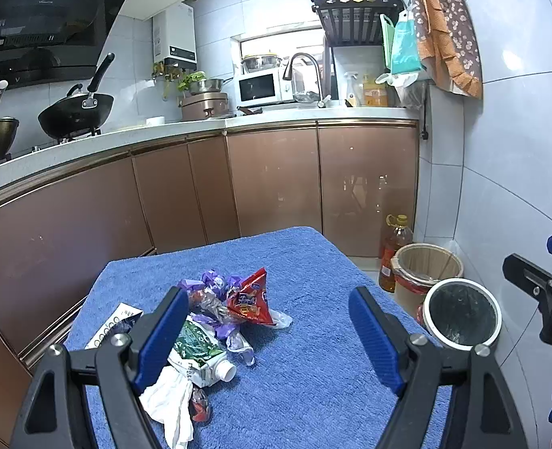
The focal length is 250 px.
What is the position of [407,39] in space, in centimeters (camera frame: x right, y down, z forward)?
(47.2, -65.1, 59.6)

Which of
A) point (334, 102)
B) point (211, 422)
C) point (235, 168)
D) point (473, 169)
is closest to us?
point (211, 422)

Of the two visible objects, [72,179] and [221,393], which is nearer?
[221,393]

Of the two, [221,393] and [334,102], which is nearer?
[221,393]

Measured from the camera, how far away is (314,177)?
111.0 cm

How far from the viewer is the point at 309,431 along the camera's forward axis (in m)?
0.192

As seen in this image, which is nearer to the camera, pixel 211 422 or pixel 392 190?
pixel 211 422

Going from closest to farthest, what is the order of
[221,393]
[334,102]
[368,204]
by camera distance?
1. [221,393]
2. [368,204]
3. [334,102]

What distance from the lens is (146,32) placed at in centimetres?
107.9

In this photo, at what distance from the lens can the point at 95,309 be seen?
38.7 cm

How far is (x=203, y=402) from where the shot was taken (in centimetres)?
21.7

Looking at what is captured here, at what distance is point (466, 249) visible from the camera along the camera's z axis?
0.710 metres

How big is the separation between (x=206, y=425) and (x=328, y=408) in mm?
140

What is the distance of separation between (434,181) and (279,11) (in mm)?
1517

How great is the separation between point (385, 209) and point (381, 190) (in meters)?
0.092

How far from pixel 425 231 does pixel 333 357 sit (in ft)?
2.660

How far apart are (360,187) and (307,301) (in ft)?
2.610

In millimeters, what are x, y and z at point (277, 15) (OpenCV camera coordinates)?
(21, -1460, 1273)

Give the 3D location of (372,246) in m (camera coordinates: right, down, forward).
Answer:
(0.478, 0.107, 1.153)

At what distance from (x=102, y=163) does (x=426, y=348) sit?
718mm

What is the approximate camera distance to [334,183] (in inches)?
42.99

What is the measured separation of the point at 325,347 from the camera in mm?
305

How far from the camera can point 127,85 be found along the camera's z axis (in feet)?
3.514
